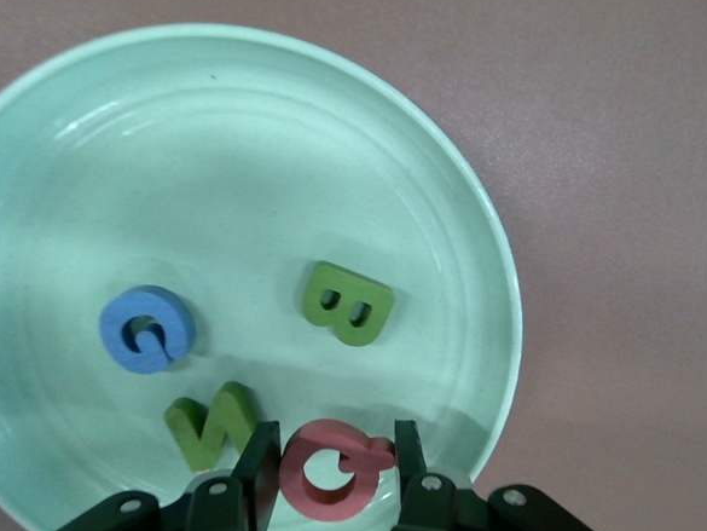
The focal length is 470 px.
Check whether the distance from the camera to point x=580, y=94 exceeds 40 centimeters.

No.

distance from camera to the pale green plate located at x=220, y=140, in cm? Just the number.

15.9

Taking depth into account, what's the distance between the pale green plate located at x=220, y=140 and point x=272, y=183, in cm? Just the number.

2.2

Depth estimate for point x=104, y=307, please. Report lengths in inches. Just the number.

6.6

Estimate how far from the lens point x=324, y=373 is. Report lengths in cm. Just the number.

17.7

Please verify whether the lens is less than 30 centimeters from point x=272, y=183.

Yes.

